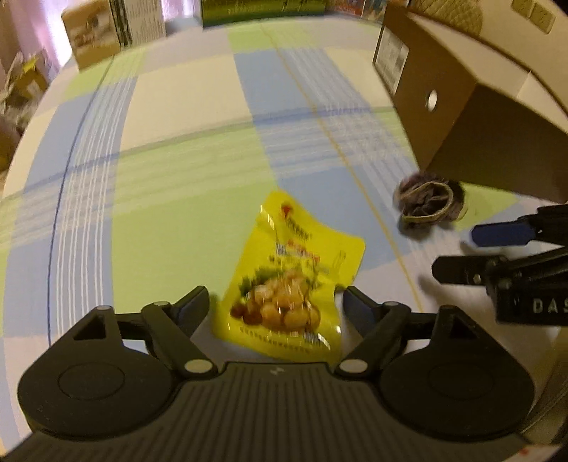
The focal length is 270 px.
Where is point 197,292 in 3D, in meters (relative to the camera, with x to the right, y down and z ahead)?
(-0.042, 0.035, 0.133)

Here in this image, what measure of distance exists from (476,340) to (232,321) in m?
0.13

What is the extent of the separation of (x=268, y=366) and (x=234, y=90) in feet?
1.00

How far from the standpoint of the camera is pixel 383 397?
47 mm

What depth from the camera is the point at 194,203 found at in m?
0.21

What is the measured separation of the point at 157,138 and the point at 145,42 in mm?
301

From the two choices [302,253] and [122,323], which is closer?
[122,323]

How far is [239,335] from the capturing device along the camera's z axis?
5.89 inches

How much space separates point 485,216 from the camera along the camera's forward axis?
0.22 m

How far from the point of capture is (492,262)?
107 mm

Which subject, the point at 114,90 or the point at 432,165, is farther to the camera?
the point at 114,90

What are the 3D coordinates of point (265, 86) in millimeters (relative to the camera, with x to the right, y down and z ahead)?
(-15, -171, 292)

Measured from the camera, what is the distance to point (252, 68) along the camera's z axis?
0.31 meters

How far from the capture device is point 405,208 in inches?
7.87

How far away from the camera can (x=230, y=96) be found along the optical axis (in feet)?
0.92

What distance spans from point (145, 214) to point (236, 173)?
0.283ft

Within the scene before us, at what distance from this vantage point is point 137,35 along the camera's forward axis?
0.34 meters

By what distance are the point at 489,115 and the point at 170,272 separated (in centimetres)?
28.5

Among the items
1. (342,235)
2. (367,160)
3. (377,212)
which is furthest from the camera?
(367,160)

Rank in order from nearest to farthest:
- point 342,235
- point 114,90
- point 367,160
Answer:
point 342,235
point 367,160
point 114,90

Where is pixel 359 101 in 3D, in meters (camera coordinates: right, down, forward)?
(0.101, -0.153, 0.290)

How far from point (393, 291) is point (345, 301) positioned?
5.8cm

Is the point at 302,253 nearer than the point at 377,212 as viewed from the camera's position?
Yes
